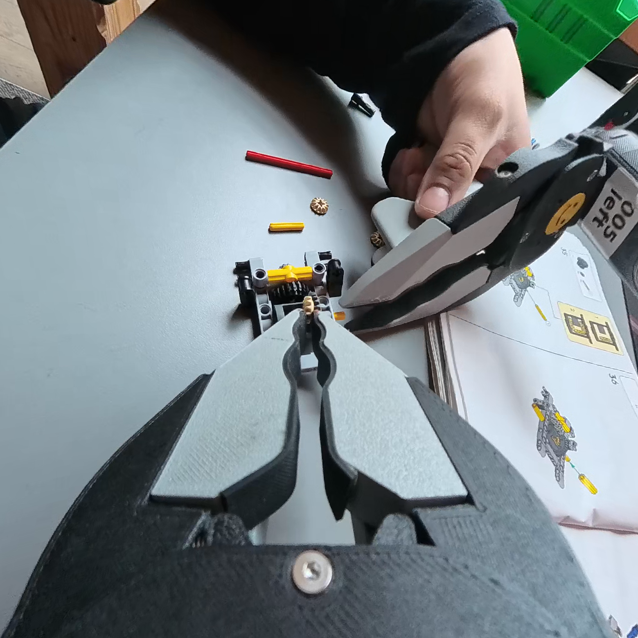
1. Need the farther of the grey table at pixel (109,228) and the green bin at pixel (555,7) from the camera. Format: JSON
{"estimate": "green bin"}
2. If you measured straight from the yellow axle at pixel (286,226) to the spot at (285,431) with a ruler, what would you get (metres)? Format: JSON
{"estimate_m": 0.164}
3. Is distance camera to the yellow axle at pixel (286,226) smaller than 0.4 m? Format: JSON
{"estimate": true}
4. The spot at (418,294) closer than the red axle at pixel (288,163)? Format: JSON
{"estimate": true}
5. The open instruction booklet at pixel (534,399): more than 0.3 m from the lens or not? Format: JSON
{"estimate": false}
